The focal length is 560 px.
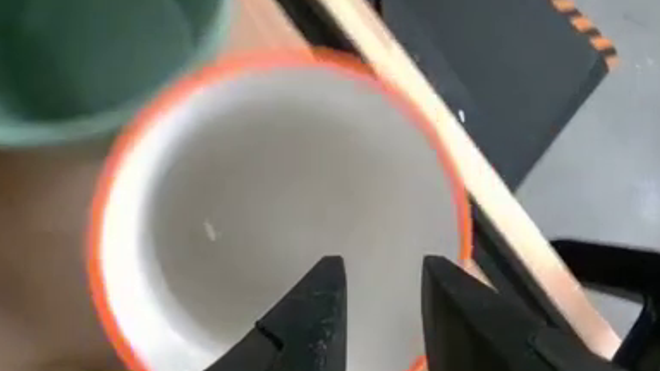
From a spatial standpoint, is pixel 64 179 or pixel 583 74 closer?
pixel 64 179

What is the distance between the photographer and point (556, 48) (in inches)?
46.78

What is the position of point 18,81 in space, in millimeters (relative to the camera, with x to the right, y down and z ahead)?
(-110, -37, 197)

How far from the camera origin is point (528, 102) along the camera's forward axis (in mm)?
1170

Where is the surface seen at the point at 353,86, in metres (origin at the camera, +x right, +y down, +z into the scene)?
(0.005, -0.022, 0.126)

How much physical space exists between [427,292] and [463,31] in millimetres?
1119

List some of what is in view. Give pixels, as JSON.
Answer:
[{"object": "orange-rimmed mug", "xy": [277, 201]}]

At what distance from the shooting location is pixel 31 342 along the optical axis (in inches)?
8.20

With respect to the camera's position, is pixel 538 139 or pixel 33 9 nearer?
pixel 33 9

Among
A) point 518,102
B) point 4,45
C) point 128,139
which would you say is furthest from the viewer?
point 518,102

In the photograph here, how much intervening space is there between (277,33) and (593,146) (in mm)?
1163

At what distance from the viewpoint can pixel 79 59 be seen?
208 millimetres

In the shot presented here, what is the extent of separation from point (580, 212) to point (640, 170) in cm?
18.0

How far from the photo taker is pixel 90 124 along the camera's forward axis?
0.122m

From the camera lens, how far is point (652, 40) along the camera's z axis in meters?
1.261

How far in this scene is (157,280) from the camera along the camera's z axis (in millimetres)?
126

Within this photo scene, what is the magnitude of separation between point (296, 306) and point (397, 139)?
61 millimetres

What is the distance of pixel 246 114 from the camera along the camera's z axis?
0.129m
